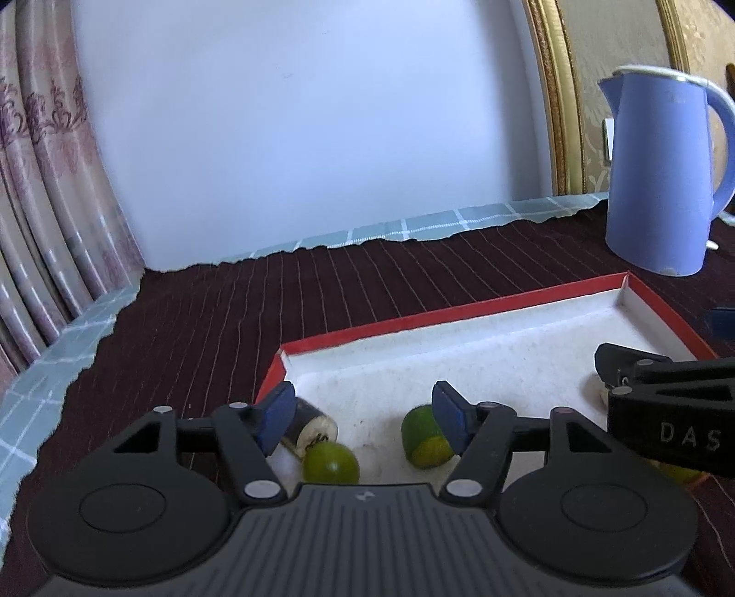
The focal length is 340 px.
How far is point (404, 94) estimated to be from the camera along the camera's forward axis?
0.65 metres

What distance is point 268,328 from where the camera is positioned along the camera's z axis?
14.42 inches

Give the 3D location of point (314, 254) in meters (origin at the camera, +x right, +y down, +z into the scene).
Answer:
(-0.076, -0.077, 0.510)

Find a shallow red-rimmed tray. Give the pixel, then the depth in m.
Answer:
[460,315], 0.265 m

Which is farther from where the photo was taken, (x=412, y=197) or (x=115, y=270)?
(x=115, y=270)

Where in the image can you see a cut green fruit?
(422, 436)

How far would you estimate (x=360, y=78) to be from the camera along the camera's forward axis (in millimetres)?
644

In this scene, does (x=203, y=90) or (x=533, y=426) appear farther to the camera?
(x=203, y=90)

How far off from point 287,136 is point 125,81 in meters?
0.58

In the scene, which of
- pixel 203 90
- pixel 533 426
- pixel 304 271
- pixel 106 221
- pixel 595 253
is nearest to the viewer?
pixel 533 426

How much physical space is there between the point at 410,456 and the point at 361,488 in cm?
13.7

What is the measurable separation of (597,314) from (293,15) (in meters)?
0.83

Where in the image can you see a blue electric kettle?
(661, 174)

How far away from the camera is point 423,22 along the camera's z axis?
0.55 m

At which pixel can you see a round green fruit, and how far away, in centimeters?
(330,462), 17.9 centimeters

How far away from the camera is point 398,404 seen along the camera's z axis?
0.789 feet

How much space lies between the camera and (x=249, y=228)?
0.89 metres

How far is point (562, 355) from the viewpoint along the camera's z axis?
235 mm

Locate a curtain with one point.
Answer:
[42, 192]

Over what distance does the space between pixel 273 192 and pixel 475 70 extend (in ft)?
1.88

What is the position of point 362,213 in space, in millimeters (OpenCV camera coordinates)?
(-5, -226, 829)

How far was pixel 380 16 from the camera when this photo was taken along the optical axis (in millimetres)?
551
